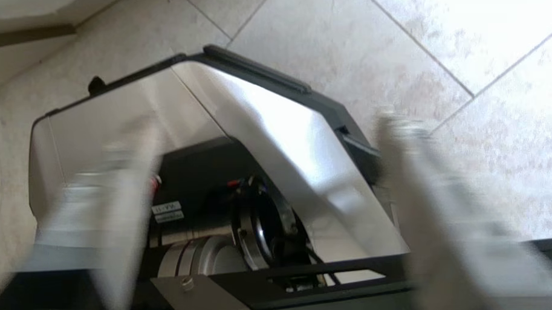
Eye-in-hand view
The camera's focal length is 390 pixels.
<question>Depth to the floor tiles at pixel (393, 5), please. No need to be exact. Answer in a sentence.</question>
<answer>The estimated depth of the floor tiles at pixel (393, 5) from the camera is 0.58 metres.</answer>
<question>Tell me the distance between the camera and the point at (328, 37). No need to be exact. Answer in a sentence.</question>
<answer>In camera coordinates, the point at (328, 37) has a depth of 0.61 metres.</answer>
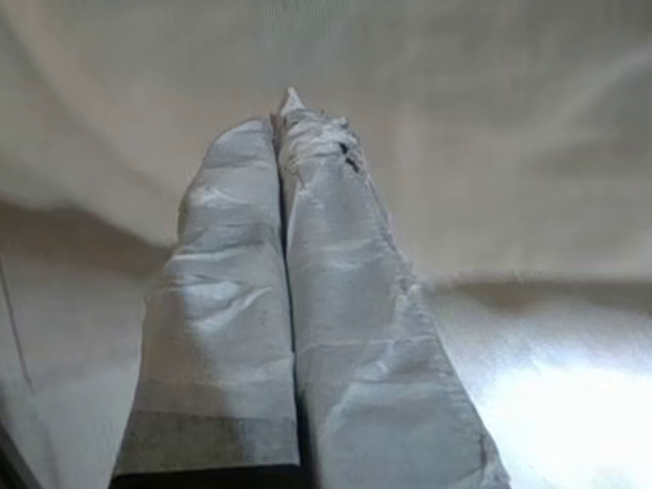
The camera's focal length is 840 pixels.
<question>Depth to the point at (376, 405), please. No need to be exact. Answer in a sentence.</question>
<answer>The estimated depth of the point at (376, 405) from the camera is 0.08 metres.</answer>
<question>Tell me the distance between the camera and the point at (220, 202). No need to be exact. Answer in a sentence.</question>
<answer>In camera coordinates, the point at (220, 202) has a depth of 0.10 metres.</answer>
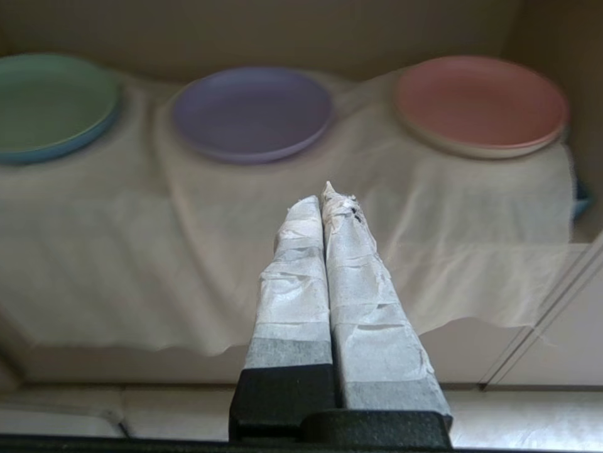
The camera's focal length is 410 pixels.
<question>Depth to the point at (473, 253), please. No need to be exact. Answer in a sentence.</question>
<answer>The estimated depth of the point at (473, 253) from the camera is 0.47 metres.</answer>
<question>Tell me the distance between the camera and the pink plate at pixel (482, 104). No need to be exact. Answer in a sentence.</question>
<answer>In camera coordinates, the pink plate at pixel (482, 104) has a depth of 0.54 metres.</answer>
